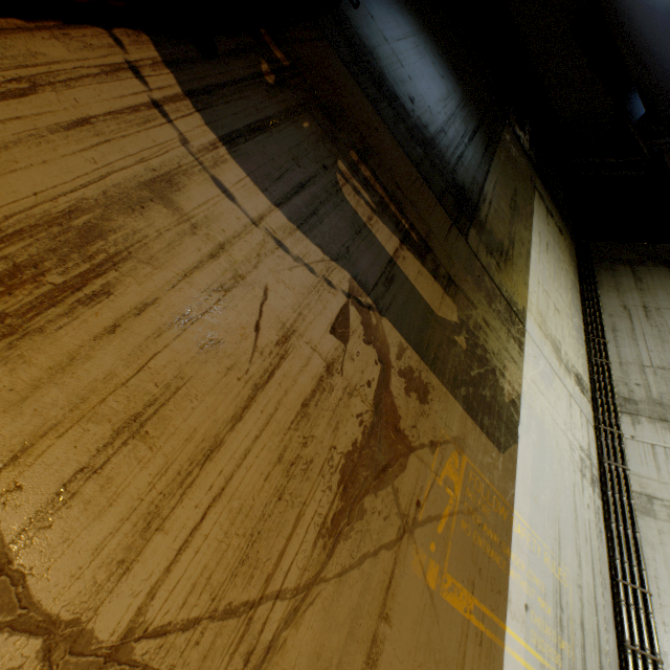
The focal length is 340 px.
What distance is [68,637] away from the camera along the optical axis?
38.9 inches

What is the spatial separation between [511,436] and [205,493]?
113 inches

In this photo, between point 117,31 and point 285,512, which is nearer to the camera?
point 285,512

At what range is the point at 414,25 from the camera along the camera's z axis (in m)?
5.23

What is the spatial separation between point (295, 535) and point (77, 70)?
91.9 inches

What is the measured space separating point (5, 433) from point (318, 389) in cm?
124

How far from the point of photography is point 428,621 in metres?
1.87

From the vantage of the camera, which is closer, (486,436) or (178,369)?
(178,369)

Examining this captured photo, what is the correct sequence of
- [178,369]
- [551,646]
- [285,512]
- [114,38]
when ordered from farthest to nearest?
[551,646]
[114,38]
[285,512]
[178,369]

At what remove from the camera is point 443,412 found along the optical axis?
2570 mm

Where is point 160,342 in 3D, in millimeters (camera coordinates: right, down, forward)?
(-729, 33, 1400)

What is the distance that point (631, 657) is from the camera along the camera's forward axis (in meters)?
3.17

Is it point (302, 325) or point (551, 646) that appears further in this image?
point (551, 646)

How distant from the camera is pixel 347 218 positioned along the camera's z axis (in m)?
2.53

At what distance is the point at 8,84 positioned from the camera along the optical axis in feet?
4.35

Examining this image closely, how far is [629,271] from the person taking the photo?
296 inches

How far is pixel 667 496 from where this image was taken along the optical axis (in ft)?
13.7

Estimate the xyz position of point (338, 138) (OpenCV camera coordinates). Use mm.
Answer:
(31, -1635, 2791)

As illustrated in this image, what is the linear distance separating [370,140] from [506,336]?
256 centimetres

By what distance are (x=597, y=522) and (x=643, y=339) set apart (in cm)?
390

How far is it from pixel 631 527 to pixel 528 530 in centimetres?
226

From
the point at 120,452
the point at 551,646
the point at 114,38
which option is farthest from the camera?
the point at 551,646

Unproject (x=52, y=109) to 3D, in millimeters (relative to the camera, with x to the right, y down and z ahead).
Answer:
(-1182, -945, 1403)
